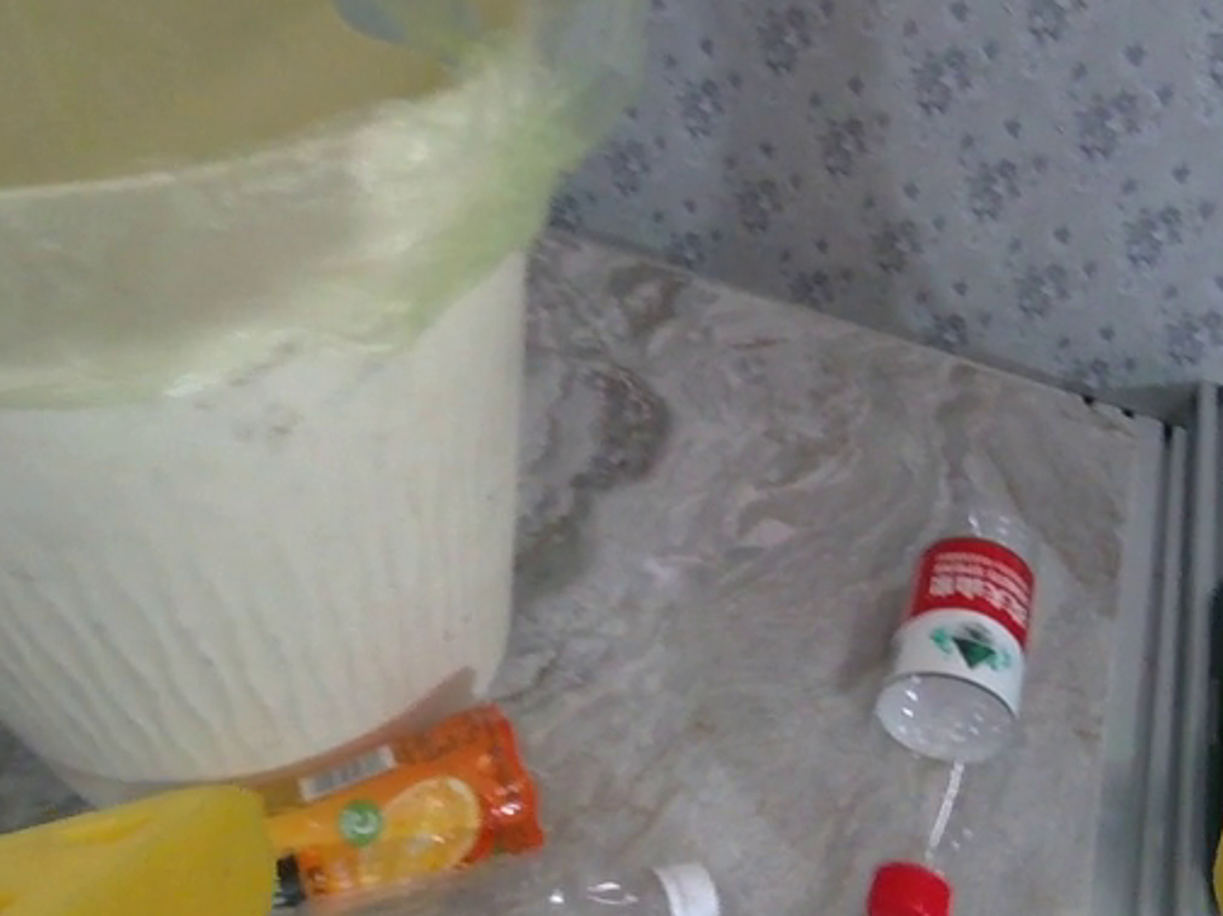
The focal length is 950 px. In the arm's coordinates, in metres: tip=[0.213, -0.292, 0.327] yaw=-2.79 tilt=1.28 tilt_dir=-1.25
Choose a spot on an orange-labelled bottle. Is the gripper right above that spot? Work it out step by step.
Orange-labelled bottle: at (405, 808)
Spot straight below the gripper: below the picture
Gap right in the picture ≈ -0.101 m
Gap up in the picture ≈ 0.132 m
Picture right, in the arm's axes = (cos(yaw), sin(yaw)) = (cos(-2.79), sin(-2.79)) = (-0.939, -0.344)
Picture up, in the arm's axes = (-sin(yaw), cos(yaw)) = (0.344, -0.939)
Move = gap right · picture right + gap up · picture up = -0.101 · (-0.939, -0.344) + 0.132 · (0.344, -0.939) = (0.140, -0.089) m
Target = tip + move = (0.213, -0.292) + (0.140, -0.089) = (0.353, -0.381) m
Distance to move = √(0.140² + (-0.089)²) = 0.166 m
Lined up (within 0.02 m)? 0.166 ≥ 0.02, so no
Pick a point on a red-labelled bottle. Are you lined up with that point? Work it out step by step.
Red-labelled bottle: at (960, 633)
Spot straight below the gripper: below the picture
Gap right in the picture ≈ 0.124 m
Gap up in the picture ≈ 0.231 m
Picture right, in the arm's axes = (cos(yaw), sin(yaw)) = (cos(-2.79), sin(-2.79)) = (-0.939, -0.344)
Picture up, in the arm's axes = (-sin(yaw), cos(yaw)) = (0.344, -0.939)
Move = gap right · picture right + gap up · picture up = 0.124 · (-0.939, -0.344) + 0.231 · (0.344, -0.939) = (-0.037, -0.260) m
Target = tip + move = (0.213, -0.292) + (-0.037, -0.260) = (0.176, -0.552) m
Distance to move = √((-0.037)² + (-0.260)²) = 0.263 m
Lined up (within 0.02 m)? 0.263 ≥ 0.02, so no
